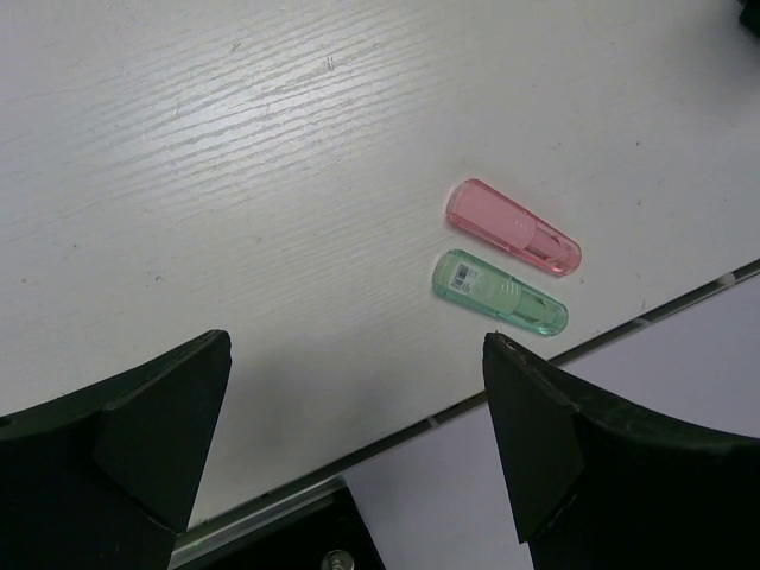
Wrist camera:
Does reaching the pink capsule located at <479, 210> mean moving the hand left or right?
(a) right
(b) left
a
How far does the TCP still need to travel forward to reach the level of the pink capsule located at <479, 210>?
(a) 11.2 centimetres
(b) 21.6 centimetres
a
